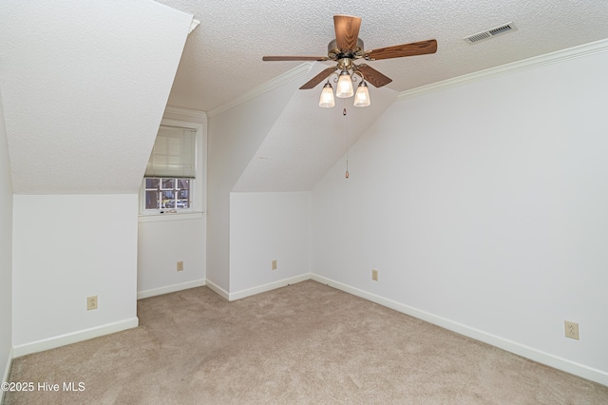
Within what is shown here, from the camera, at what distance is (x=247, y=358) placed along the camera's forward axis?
92.4 inches

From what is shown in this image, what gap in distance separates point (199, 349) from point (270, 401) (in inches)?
33.9

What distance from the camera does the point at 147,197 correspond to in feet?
12.0

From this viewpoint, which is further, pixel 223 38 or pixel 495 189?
pixel 495 189

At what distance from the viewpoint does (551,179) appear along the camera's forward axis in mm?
2287

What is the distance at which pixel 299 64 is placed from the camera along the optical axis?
2480 mm

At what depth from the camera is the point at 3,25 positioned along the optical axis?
149 cm

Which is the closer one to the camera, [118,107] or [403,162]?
[118,107]

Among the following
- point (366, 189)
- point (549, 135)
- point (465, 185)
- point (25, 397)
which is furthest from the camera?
point (366, 189)

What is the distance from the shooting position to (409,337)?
2.67m

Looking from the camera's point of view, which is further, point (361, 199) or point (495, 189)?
point (361, 199)

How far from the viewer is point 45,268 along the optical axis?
2457 mm

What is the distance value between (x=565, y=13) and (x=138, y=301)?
171 inches

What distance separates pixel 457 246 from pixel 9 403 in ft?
11.2

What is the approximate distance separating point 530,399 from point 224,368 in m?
2.02

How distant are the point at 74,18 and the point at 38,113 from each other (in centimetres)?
71

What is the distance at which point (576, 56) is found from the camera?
2.15 metres

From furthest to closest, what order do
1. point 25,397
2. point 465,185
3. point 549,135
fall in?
point 465,185 → point 549,135 → point 25,397

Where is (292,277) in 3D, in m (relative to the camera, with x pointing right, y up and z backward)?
(-0.16, -1.00, -4.13)

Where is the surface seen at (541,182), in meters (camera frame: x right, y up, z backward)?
(1.80, 0.16, -2.33)

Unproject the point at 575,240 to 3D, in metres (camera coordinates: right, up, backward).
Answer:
(1.93, -0.27, -2.19)

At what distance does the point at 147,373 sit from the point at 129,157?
1.62 meters

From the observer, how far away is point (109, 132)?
7.29ft
